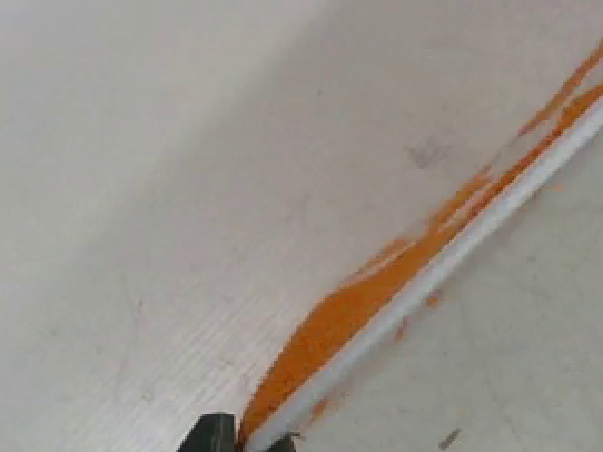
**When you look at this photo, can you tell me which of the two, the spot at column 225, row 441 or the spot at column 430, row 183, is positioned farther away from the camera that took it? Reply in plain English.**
The spot at column 430, row 183 lies farther out.

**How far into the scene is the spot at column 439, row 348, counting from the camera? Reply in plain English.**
I'd estimate 15.3 inches.

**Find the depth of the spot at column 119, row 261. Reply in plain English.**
Close to 15.3 inches.

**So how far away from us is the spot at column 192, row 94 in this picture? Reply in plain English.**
That's 16.2 inches.

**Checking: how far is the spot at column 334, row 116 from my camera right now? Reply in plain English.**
16.2 inches, roughly.

